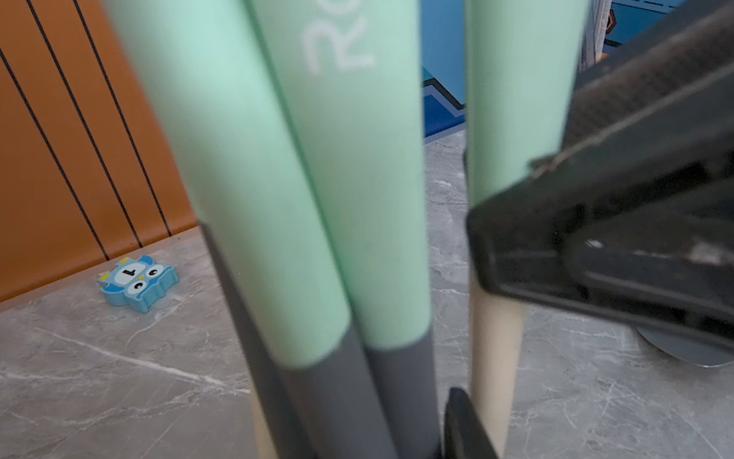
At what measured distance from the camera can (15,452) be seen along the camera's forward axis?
1.264 feet

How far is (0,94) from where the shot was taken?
0.441 m

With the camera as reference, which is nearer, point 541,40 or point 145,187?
point 541,40

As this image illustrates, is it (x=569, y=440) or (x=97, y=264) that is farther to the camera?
(x=97, y=264)

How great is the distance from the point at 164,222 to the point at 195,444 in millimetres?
302

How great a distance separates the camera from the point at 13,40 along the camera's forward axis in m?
0.424

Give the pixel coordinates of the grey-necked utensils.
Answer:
(337, 377)

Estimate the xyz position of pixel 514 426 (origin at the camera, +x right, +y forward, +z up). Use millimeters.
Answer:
(115, 346, -139)

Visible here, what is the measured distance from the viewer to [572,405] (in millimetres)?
351

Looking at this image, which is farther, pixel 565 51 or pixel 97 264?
pixel 97 264

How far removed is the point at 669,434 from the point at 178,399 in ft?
1.281

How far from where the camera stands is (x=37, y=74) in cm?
44.7

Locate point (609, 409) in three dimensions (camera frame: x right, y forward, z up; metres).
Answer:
(0.192, 0.344, -0.130)

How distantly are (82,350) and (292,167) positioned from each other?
49.1cm

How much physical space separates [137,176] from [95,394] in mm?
235

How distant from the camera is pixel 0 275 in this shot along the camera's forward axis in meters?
0.530

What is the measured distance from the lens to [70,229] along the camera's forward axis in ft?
1.767

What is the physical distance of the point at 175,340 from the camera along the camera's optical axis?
0.448m
